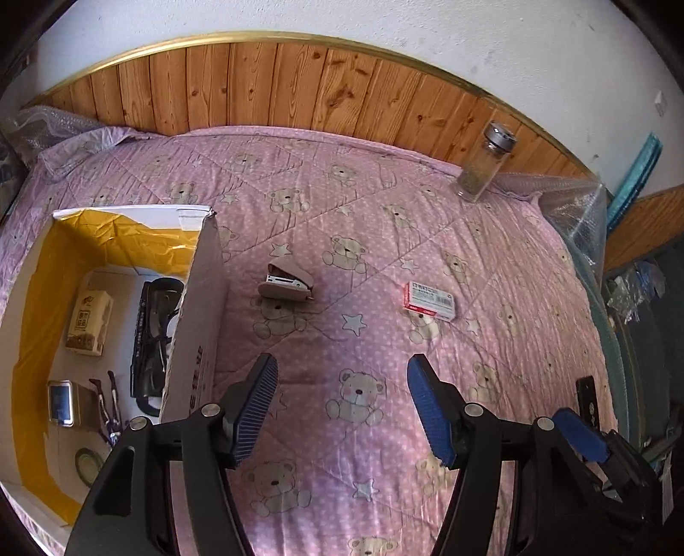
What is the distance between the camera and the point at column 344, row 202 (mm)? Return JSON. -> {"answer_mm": 402}
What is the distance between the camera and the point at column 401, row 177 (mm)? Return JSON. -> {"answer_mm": 484}
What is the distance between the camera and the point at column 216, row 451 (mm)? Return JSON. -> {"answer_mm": 57}
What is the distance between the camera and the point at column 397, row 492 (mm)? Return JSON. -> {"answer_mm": 208}
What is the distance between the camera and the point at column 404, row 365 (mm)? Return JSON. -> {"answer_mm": 284}
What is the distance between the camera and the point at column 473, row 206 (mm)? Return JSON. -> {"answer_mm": 504}
